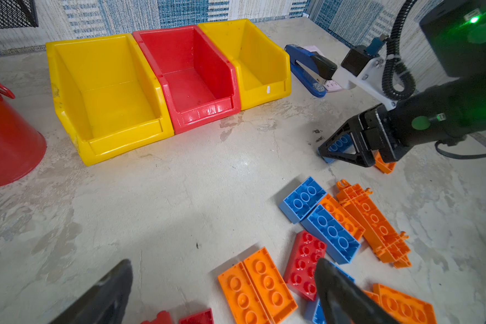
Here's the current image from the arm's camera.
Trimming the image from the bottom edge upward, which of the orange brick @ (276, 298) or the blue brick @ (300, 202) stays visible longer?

The blue brick

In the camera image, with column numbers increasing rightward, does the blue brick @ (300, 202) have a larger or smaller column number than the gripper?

Larger

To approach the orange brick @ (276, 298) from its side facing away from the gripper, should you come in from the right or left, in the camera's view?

Right

